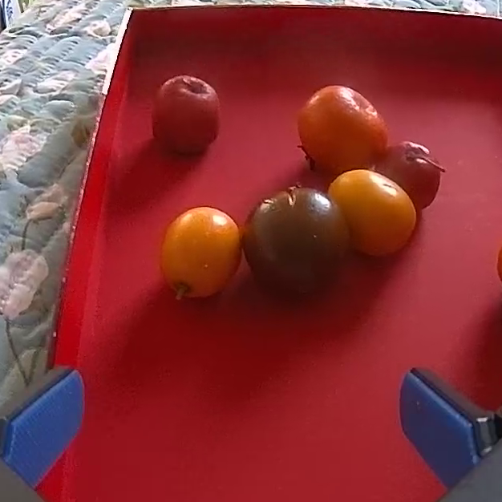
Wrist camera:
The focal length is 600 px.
Relative to the small red apple located at x=186, y=104, how far left/right, up/down and forward/back is the red tray located at x=240, y=415, using the camera's directions?
Answer: 0.025 meters to the right, 0.122 meters down and 0.071 meters back
Estimate the width of the small red apple located at x=186, y=104: is it below 0.02 meters? Return a boolean.
Answer: False
